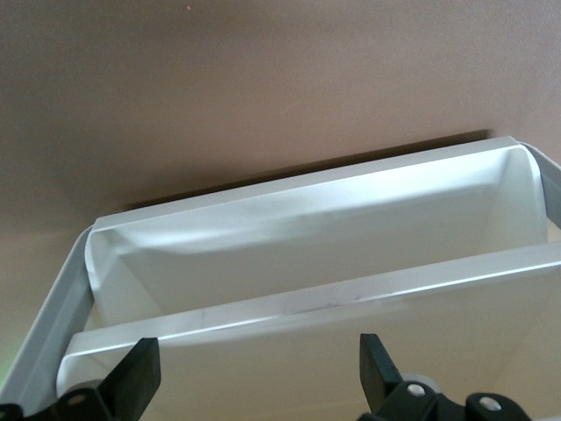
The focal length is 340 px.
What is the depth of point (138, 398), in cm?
12.8
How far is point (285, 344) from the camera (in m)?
0.17
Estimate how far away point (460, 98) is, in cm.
18.7
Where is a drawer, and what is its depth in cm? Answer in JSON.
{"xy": [316, 255], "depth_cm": 23.4}
